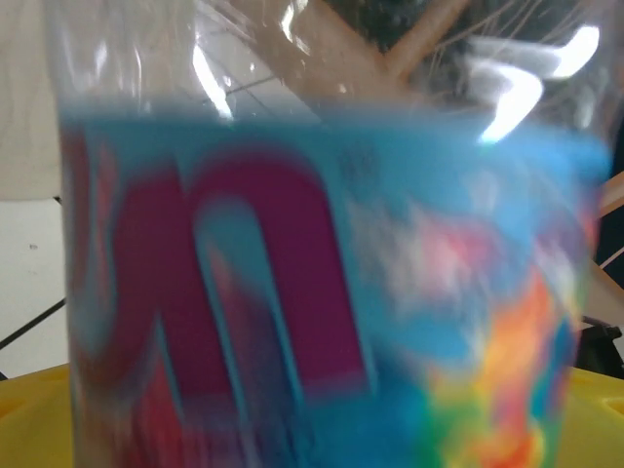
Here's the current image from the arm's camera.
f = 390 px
I wonder if the point at x=602, y=214 is further away from the camera than the point at x=26, y=192. Answer yes or no.
Answer:
yes
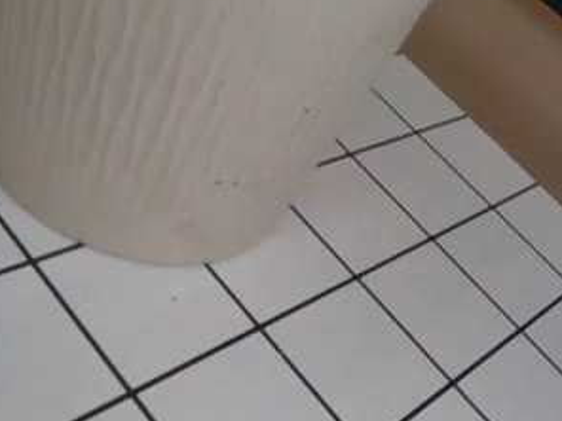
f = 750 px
I wonder if the point at x=390, y=232 is further away from the camera than the point at x=219, y=217. Answer yes or no.
Answer:
yes
